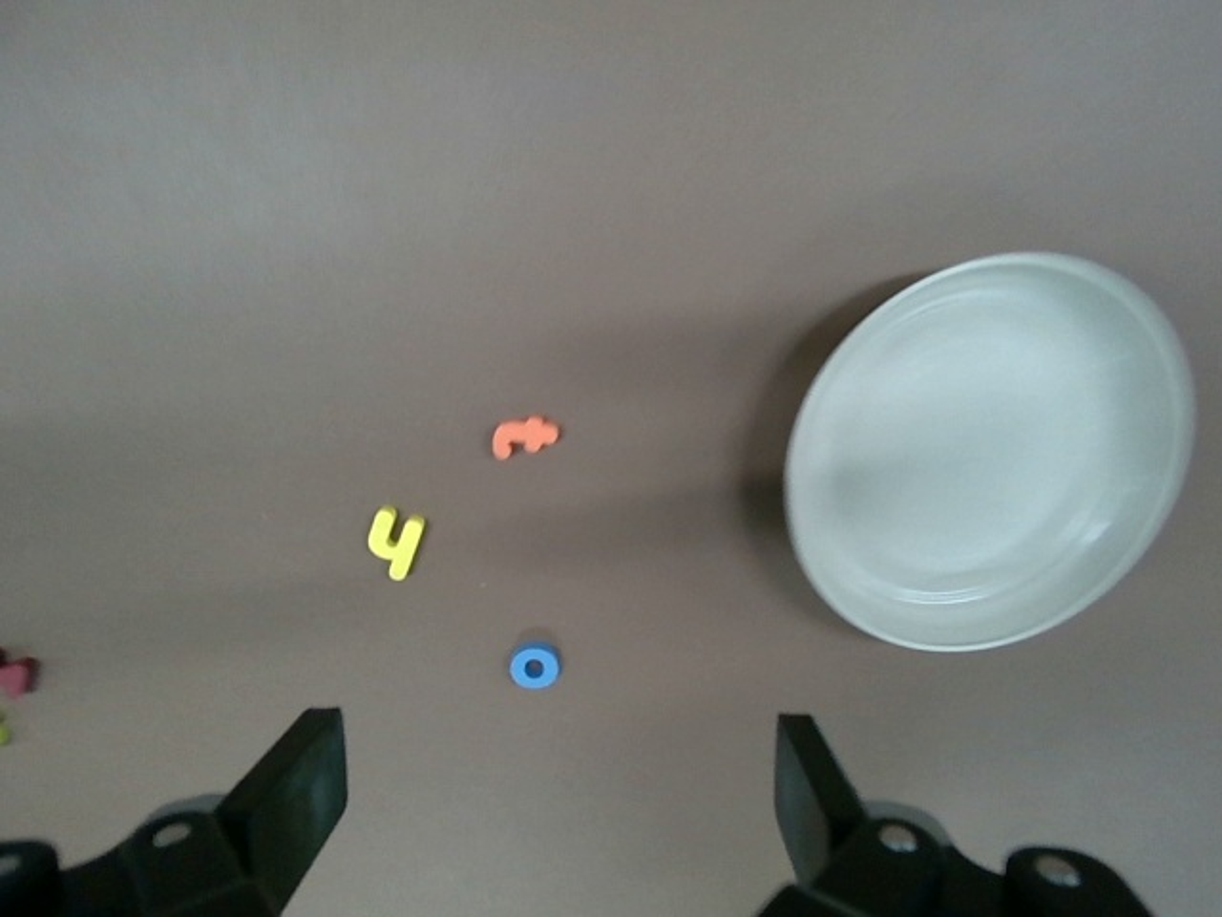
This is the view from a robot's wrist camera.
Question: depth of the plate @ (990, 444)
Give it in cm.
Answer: 37.0

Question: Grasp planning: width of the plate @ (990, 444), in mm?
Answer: 202

